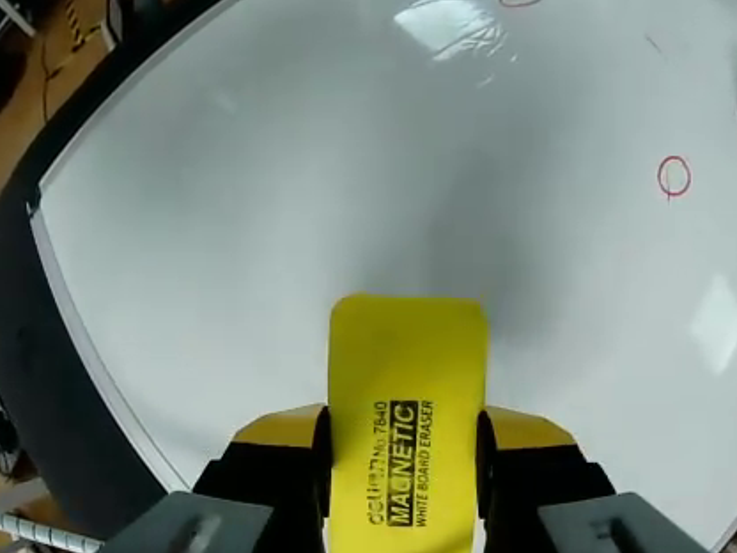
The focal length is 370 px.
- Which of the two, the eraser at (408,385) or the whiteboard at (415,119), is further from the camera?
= whiteboard
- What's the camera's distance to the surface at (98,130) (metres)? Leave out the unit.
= 0.210
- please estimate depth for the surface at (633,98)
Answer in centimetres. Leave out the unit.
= 17.6
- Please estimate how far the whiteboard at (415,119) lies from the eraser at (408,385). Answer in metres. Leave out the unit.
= 0.145
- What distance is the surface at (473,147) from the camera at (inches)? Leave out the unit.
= 7.2
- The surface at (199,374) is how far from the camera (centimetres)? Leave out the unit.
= 18.2
